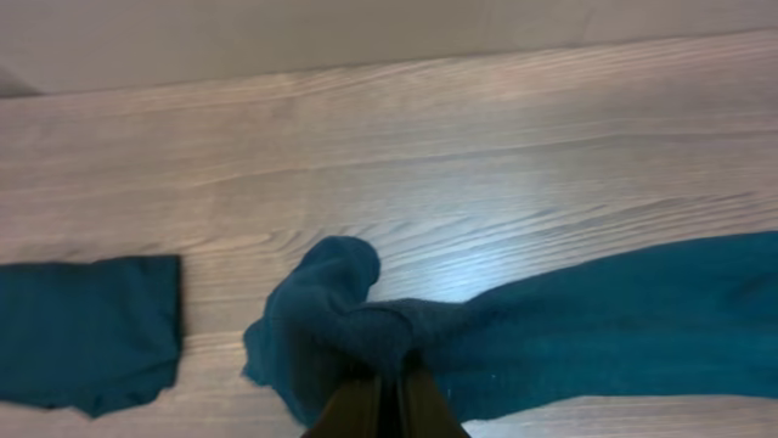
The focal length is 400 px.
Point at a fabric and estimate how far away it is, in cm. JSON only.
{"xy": [90, 315], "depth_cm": 43.9}
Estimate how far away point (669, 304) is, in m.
0.379
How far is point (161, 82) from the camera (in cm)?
60.0
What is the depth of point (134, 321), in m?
0.442
